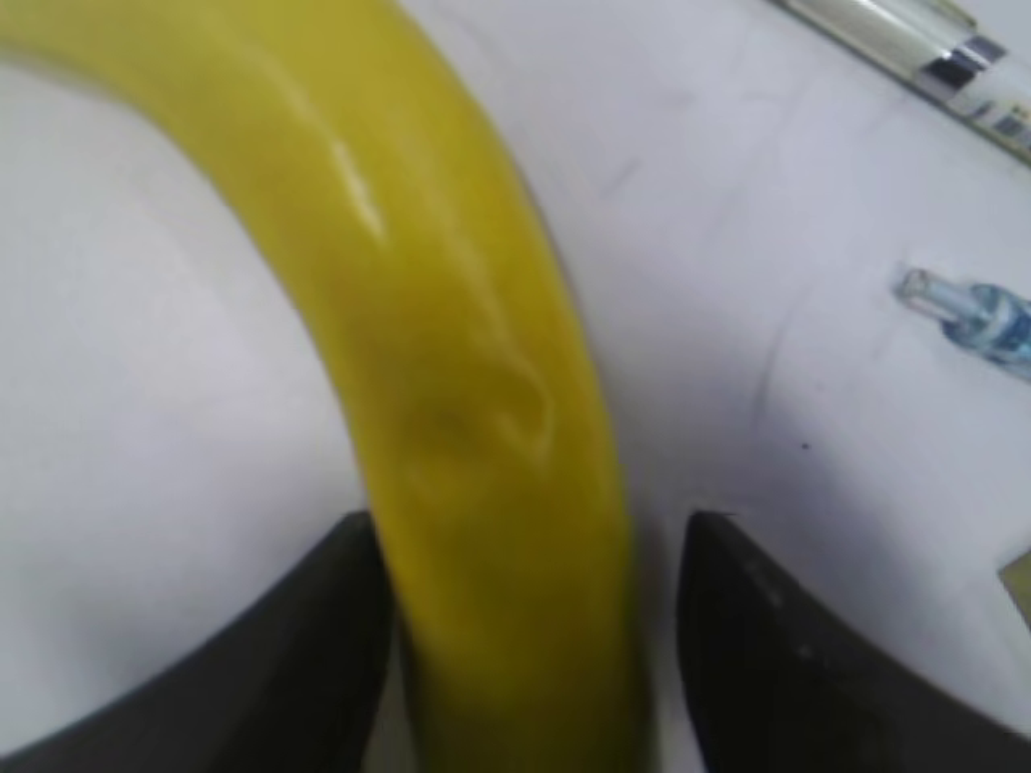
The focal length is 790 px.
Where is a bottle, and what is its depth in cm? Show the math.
Position in the image: (986, 321)
Edges: (959, 345), (988, 285)
Size in pixels = sqrt((988 - 959)^2 + (345 - 285)^2) = 67 px
True size: about 1.0 cm
Distance = focal length * true size / size in pixels = 790 * 1.0 / 67 = 11.8 cm
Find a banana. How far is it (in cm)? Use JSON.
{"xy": [366, 176], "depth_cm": 9.6}
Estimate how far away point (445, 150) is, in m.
0.100
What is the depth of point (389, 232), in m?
0.097
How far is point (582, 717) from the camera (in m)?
0.103
